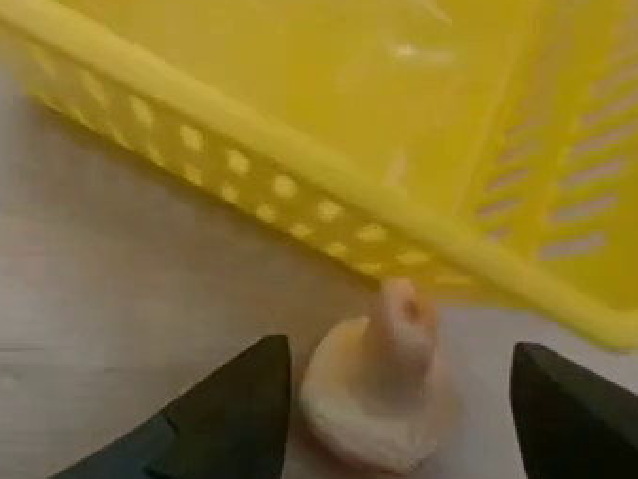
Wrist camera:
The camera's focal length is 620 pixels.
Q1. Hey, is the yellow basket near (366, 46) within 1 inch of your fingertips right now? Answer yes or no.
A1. No

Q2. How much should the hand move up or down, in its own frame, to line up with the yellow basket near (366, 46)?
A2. Up by 5.2 cm

